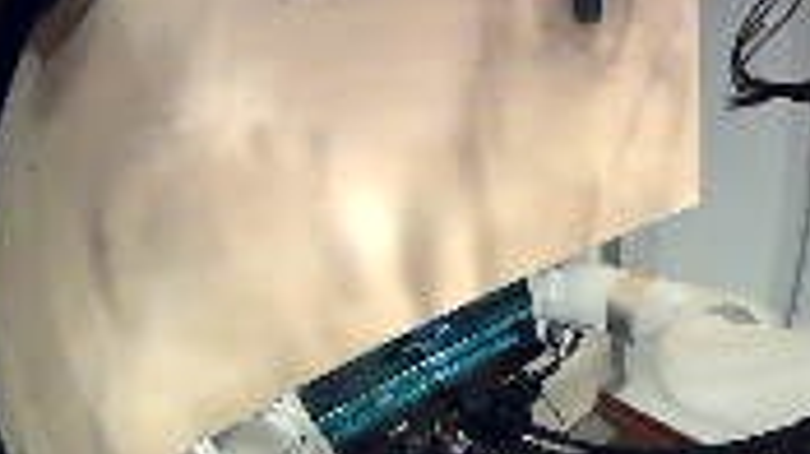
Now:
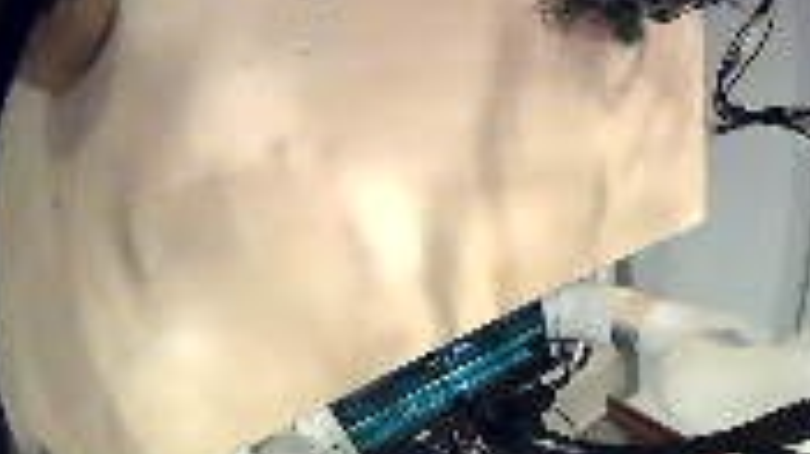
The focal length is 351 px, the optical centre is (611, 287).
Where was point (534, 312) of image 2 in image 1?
[519, 292]
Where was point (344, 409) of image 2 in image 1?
[314, 397]
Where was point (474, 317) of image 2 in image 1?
[454, 302]
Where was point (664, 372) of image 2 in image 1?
[662, 358]
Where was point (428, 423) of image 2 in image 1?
[405, 415]
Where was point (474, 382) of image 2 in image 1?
[454, 369]
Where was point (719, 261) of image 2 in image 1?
[710, 251]
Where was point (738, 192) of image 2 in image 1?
[730, 179]
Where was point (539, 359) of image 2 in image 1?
[525, 345]
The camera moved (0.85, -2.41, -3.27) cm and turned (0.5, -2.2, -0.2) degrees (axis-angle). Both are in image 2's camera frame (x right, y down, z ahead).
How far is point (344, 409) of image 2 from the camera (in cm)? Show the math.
Match in image 1: (314, 397)
Lens distortion: too large to triangulate
Depth ≈ 33.9 cm
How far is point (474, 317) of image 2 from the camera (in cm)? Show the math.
Match in image 1: (454, 302)
Lens distortion: too large to triangulate
Depth ≈ 39.5 cm
